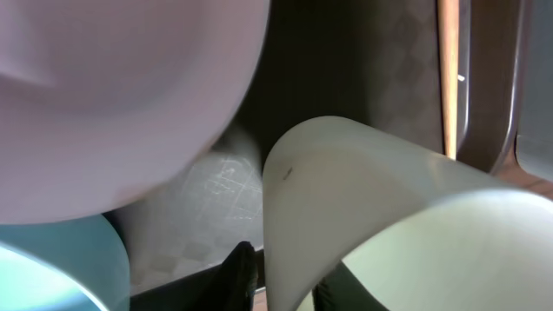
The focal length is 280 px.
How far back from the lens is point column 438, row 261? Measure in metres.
Roughly 0.098 metres.
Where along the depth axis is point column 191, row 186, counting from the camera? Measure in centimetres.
Maybe 12.8 centimetres.
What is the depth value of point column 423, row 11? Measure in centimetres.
Estimated at 11.2 centimetres.
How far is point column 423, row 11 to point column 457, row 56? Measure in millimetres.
27 millimetres or so.
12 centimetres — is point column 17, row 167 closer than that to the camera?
yes
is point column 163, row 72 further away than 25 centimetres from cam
no
